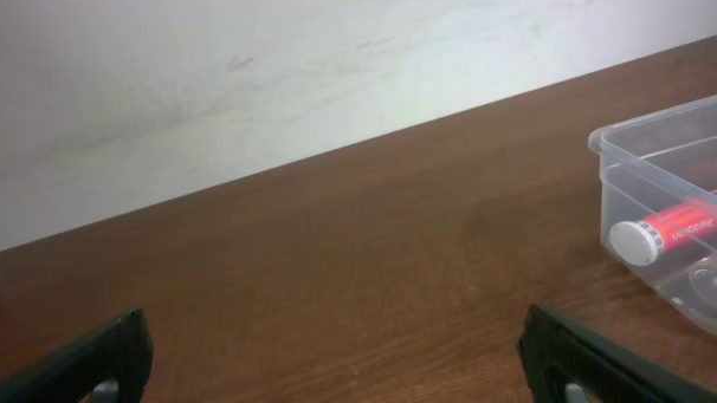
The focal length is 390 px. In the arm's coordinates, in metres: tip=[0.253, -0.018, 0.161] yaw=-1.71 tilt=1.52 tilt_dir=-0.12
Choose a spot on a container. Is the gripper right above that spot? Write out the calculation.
Container: at (654, 149)
Going straight down, the gripper lands: below the picture
Error right in the picture ≈ 0.222 m
Error up in the picture ≈ 0.202 m
Picture right, in the arm's axes = (cos(yaw), sin(yaw)) = (cos(-1.71), sin(-1.71)) = (-0.139, -0.990)
Picture up, in the arm's axes = (-sin(yaw), cos(yaw)) = (0.990, -0.139)
Move = error right * picture right + error up * picture up = 0.222 * (-0.139, -0.990) + 0.202 * (0.990, -0.139) = (0.169, -0.248) m
Target = tip + move = (0.253, -0.018) + (0.169, -0.248) = (0.422, -0.266) m
Distance to move = sqrt(0.169^2 + (-0.248)^2) = 0.300 m
Lined up (within 0.02 m)? 0.300 >= 0.02, so no
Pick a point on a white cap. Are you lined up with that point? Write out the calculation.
White cap: at (634, 245)
Going straight down, the gripper lands: below the picture
Error right in the picture ≈ 0.183 m
Error up in the picture ≈ 0.155 m
Picture right, in the arm's axes = (cos(yaw), sin(yaw)) = (cos(-1.71), sin(-1.71)) = (-0.139, -0.990)
Picture up, in the arm's axes = (-sin(yaw), cos(yaw)) = (0.990, -0.139)
Move = error right * picture right + error up * picture up = 0.183 * (-0.139, -0.990) + 0.155 * (0.990, -0.139) = (0.128, -0.203) m
Target = tip + move = (0.253, -0.018) + (0.128, -0.203) = (0.381, -0.221) m
Distance to move = sqrt(0.128^2 + (-0.203)^2) = 0.240 m
Lined up (within 0.02 m)? 0.240 >= 0.02, so no
